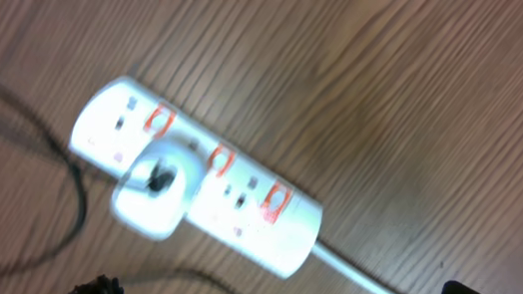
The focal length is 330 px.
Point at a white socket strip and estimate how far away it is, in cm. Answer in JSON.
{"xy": [248, 207], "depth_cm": 26.0}
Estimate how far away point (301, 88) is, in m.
0.271
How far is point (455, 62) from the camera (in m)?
0.274
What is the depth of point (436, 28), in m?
0.268
